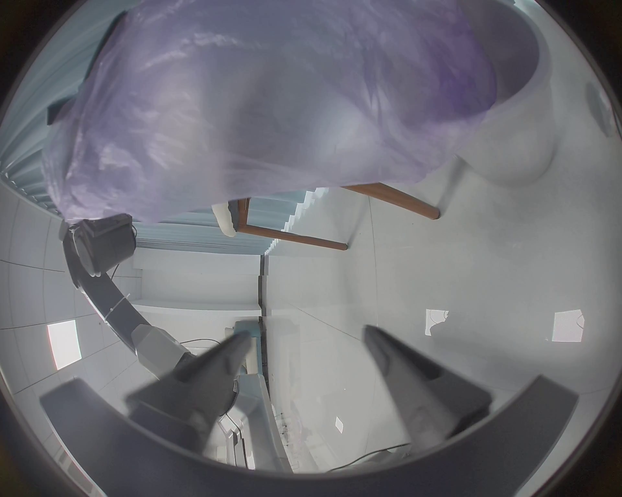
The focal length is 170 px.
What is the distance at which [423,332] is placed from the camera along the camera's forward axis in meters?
0.34

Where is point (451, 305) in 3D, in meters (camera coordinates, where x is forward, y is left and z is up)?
(0.282, -0.300, -0.119)

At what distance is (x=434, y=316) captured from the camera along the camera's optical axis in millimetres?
315

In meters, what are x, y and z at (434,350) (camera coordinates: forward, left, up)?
(0.299, -0.287, -0.234)

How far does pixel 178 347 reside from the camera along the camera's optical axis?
0.814 ft

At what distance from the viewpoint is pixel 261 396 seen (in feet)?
0.88

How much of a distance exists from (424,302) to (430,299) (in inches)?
0.72

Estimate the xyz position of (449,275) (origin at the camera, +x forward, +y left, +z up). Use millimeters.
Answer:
(295, -299, -57)

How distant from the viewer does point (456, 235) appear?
0.29m

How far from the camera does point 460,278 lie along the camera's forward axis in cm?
27.2

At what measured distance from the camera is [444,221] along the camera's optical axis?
1.035 ft

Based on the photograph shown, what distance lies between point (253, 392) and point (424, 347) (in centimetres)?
40.4

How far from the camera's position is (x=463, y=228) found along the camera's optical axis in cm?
27.3

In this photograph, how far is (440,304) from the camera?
1.009 feet
